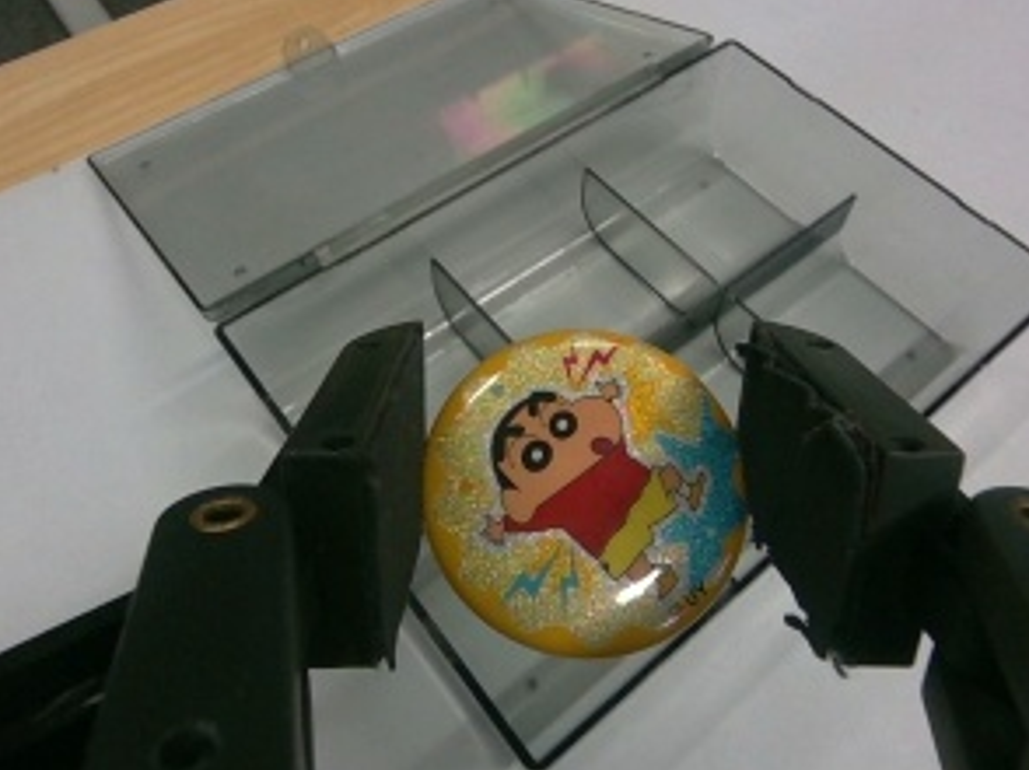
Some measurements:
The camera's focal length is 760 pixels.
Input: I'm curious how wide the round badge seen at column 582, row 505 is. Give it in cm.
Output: About 3.7 centimeters.
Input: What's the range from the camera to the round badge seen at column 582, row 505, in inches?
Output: About 3.5 inches.
